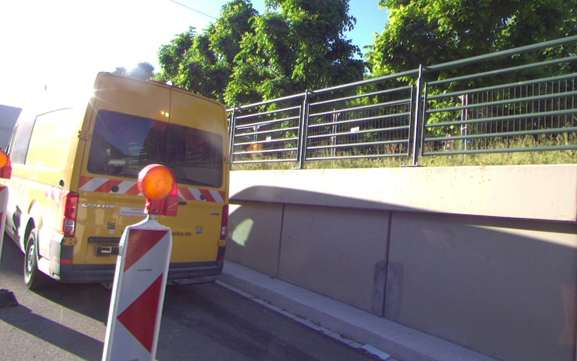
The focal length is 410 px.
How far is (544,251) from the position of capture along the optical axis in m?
3.63

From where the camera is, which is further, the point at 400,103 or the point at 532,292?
the point at 400,103

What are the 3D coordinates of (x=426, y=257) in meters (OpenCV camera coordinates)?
(1.56, 0.83, 4.47)

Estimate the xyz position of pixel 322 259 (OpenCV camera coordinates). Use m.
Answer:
(0.48, 1.07, 5.67)

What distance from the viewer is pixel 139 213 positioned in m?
2.45

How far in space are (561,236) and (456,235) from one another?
98 cm

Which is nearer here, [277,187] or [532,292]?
[532,292]

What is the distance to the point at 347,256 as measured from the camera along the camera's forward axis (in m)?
5.35

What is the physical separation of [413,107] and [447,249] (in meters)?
1.66

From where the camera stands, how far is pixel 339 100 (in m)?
5.78

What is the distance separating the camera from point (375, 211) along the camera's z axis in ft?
16.6

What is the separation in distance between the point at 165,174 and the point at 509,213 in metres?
3.15

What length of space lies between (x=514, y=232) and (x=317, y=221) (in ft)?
8.81

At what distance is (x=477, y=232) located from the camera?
4110mm

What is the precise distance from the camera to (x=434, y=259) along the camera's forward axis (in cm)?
441

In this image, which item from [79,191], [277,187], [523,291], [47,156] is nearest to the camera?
[523,291]

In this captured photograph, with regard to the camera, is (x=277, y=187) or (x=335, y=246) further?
(x=277, y=187)

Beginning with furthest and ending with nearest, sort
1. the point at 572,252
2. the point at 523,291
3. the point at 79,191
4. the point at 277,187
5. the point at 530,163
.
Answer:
1. the point at 277,187
2. the point at 530,163
3. the point at 79,191
4. the point at 523,291
5. the point at 572,252

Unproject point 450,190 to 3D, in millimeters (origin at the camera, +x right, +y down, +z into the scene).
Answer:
(1736, 97, 4256)

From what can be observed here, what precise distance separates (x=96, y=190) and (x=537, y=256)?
4361 mm

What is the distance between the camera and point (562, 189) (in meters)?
3.47

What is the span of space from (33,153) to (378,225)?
473 centimetres

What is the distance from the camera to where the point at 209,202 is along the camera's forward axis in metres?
5.10
